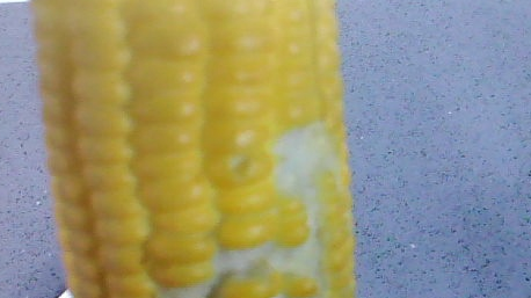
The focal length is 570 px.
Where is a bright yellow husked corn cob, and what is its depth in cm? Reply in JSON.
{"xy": [190, 86], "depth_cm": 7.4}
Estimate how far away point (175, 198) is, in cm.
7.9
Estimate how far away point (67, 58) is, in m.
0.074
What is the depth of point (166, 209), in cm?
7.9
